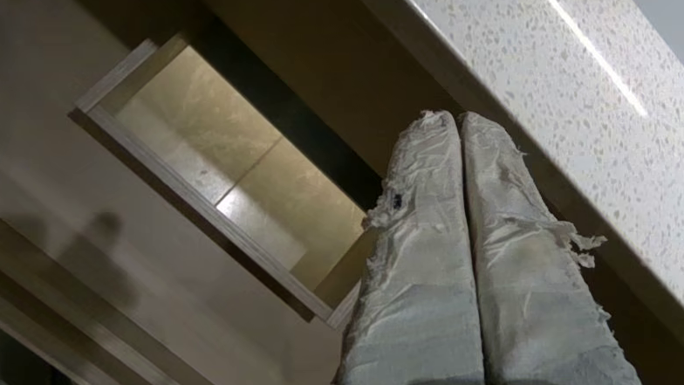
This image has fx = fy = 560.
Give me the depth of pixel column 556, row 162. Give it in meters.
0.324 m
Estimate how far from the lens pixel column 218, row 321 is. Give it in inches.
30.2 in
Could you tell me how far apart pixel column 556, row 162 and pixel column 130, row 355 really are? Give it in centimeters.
57.3 cm
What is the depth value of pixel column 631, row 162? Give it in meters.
0.344 m
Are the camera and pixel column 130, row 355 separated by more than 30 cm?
yep
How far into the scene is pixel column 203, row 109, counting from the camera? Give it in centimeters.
78.9 cm
